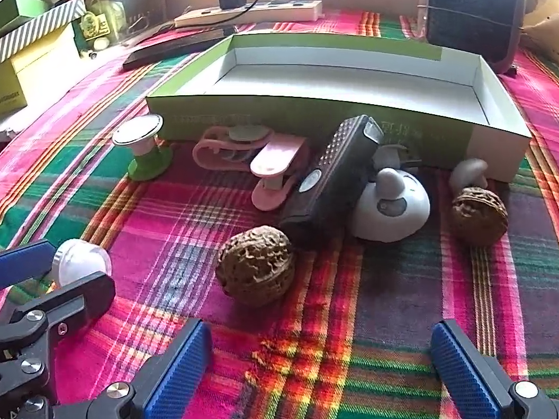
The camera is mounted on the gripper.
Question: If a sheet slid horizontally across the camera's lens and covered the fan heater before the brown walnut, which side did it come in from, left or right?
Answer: right

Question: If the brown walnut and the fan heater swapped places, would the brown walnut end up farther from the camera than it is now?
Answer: yes

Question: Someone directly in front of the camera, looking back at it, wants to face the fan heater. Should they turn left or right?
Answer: left

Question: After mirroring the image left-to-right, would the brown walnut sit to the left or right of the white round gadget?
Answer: right

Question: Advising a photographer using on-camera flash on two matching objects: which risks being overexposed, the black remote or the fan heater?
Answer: the black remote

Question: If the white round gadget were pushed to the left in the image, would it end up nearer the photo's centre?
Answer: yes

